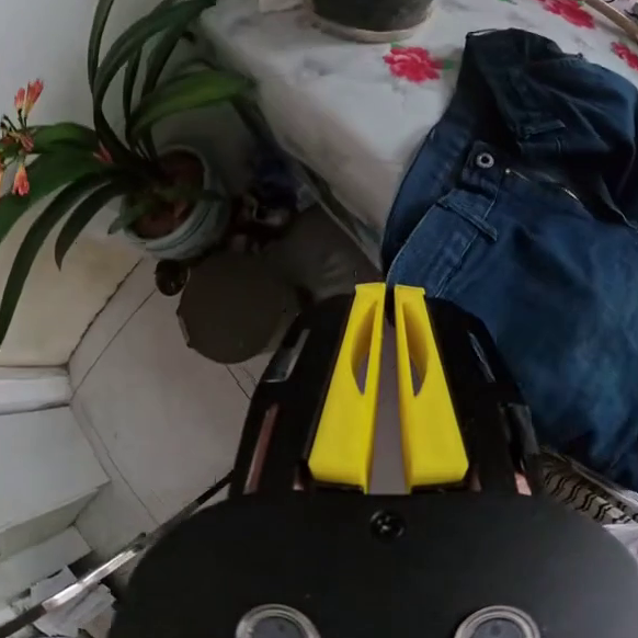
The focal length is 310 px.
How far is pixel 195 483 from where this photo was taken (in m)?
1.122

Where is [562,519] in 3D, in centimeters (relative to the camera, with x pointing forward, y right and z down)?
(4.0, 4.4, 4.1)

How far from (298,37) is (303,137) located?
0.544 feet

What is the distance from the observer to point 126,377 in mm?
1240

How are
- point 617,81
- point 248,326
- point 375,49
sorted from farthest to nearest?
point 248,326 > point 375,49 > point 617,81

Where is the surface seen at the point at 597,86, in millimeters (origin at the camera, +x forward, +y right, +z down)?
(168, 278, -244)

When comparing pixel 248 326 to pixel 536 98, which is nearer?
pixel 536 98

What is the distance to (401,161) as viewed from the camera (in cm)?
29.4

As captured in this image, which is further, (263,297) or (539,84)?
(263,297)

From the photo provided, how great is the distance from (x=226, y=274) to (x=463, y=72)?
746 mm

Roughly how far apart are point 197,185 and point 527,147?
2.333 feet

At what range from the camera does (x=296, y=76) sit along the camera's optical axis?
33.3 cm

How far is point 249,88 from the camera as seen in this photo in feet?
1.221

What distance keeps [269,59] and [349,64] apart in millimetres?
123

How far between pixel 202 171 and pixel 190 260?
29.0 cm

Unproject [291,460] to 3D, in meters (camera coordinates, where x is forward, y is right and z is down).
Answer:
(0.069, -0.008, 0.033)

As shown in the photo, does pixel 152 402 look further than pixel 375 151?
Yes

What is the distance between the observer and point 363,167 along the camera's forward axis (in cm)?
32.3

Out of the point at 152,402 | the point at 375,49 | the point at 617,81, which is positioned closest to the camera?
the point at 617,81

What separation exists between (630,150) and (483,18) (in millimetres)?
345

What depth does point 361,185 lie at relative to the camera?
342 mm

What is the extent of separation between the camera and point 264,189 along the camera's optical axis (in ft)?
3.024

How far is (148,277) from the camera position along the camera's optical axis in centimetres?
124.1
